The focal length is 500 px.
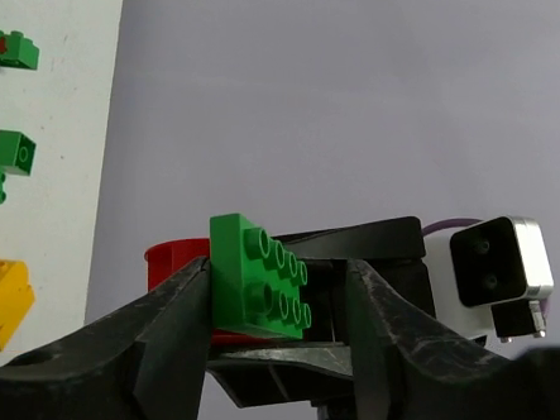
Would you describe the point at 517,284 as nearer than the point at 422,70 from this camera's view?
Yes

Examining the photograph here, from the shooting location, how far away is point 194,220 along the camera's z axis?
2.522 ft

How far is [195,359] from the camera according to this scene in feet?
0.401

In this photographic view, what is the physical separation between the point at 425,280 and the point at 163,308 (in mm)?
181

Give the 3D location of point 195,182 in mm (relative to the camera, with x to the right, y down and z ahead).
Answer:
(-130, -42, 773)

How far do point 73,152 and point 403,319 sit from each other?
1.937ft

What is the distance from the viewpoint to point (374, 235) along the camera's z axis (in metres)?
0.242

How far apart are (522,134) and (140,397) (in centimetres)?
84.3

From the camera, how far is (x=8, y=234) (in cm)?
47.5

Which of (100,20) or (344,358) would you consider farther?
(100,20)

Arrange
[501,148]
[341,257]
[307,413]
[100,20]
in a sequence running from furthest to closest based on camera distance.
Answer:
1. [501,148]
2. [307,413]
3. [100,20]
4. [341,257]

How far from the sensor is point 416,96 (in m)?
0.796

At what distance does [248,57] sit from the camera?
0.792 metres

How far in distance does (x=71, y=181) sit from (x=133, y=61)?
263 mm

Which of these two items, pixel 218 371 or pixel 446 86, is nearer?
pixel 218 371

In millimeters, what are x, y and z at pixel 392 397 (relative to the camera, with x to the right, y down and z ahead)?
(17, 29, 76)

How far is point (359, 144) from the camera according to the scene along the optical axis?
0.788 metres

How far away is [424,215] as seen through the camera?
78.2 cm

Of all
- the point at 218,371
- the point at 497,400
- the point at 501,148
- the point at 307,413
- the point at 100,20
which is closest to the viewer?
the point at 497,400

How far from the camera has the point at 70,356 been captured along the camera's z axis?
7.5 centimetres

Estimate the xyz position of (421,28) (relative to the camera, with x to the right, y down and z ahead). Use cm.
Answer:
(23.2, -29.7, 80.4)

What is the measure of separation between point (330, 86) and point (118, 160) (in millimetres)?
351

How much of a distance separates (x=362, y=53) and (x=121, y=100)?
1.269ft
